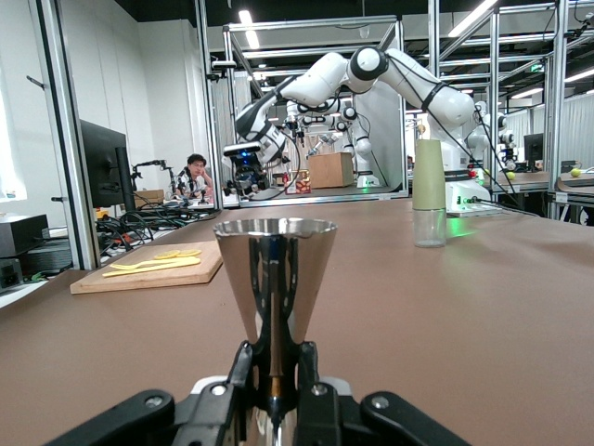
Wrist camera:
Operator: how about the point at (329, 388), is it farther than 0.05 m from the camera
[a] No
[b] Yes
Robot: b
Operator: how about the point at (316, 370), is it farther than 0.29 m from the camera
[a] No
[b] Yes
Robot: a
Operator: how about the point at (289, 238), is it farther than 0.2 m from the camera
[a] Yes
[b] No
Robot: b
